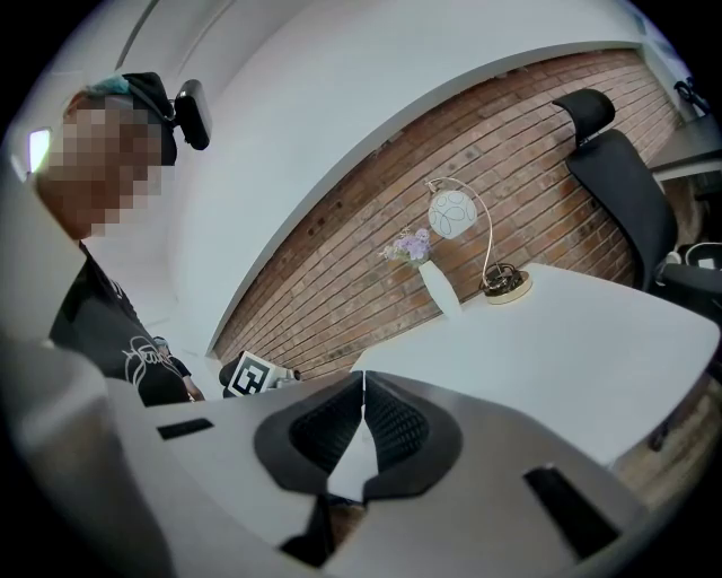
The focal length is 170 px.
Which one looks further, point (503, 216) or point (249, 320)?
point (249, 320)

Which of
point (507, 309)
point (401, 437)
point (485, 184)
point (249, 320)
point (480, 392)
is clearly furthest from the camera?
point (249, 320)

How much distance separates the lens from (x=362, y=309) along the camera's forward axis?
789 mm

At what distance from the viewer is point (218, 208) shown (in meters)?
0.886

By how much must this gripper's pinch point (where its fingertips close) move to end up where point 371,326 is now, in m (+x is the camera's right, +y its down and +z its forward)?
(0.052, 0.131, 0.683)

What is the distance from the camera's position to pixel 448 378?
33.1 cm

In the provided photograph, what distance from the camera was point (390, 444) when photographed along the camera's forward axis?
0.237 ft

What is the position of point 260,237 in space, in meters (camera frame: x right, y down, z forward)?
(-0.514, -0.253, 0.765)

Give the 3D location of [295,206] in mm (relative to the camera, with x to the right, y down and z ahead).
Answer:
(-280, -341, 643)

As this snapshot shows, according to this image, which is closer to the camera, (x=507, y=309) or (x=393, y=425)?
(x=393, y=425)

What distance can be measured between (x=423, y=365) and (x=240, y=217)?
1.113 meters

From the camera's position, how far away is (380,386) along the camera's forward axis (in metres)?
0.091

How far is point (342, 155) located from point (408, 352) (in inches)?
29.07

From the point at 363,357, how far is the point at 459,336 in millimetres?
451

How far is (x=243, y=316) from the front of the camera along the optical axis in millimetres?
1258

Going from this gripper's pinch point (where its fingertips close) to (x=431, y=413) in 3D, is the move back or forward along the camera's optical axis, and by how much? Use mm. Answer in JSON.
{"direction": "back", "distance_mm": 49}

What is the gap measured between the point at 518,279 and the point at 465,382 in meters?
0.331

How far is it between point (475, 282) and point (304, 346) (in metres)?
0.988

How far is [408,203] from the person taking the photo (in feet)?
1.992

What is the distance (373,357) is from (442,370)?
366 millimetres

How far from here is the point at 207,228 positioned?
1.000 m

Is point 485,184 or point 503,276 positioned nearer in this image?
point 503,276

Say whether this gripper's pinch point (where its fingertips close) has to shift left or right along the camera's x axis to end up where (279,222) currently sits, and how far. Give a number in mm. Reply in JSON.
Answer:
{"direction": "left", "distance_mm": 367}

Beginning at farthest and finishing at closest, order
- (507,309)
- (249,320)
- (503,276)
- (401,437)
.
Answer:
(249,320) > (503,276) > (507,309) > (401,437)

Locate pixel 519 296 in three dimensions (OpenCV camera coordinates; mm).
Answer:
(428, 23, 366)

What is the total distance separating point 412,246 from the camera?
1.623ft

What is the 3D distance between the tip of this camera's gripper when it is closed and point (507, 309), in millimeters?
477
